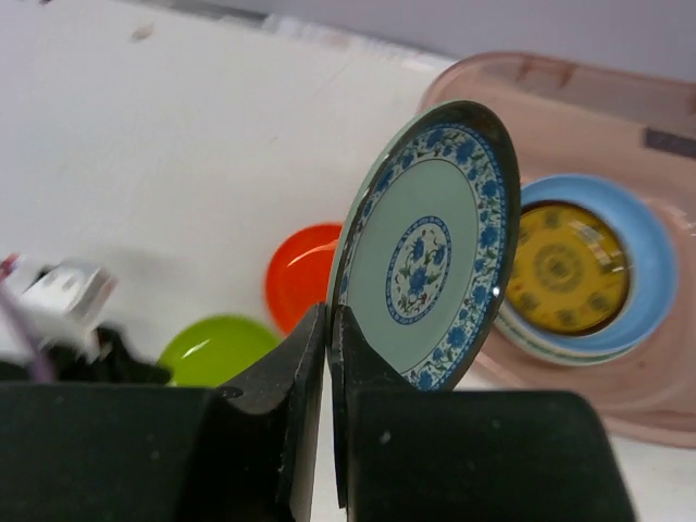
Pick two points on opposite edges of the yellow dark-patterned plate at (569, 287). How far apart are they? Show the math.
Physical size ≈ 14.3 cm
Edges: (559, 333), (584, 209)
Size in pixels = √((584 − 559)² + (333 − 209)²) = 126 px
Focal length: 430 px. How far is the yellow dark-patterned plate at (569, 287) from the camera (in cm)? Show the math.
Depth = focal length × physical size ÷ size in pixels = 430 × 14.3 ÷ 126 = 48.8 cm
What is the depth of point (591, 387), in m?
0.467
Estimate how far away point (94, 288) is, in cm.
32.2
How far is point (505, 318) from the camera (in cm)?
44.1
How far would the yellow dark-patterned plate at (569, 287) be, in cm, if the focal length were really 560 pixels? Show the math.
Depth = focal length × physical size ÷ size in pixels = 560 × 14.3 ÷ 126 = 63.6 cm
